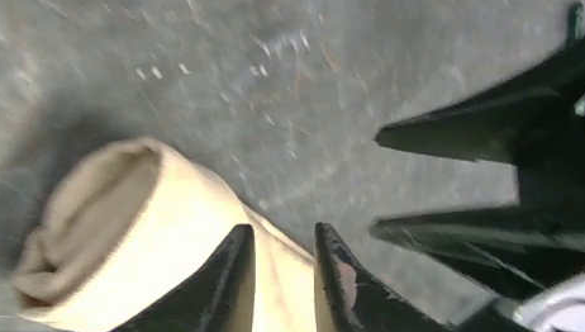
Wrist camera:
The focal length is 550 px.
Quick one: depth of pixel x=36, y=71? approx. 7.5 inches
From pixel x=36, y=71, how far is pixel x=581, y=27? approx. 22.9 inches
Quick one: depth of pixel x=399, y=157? approx. 15.5 inches
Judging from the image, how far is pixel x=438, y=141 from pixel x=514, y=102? approx. 1.6 inches
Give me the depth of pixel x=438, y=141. approx. 10.6 inches
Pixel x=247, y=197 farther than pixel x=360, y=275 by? approx. 7.4 inches
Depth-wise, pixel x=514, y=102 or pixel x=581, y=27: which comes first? pixel x=514, y=102
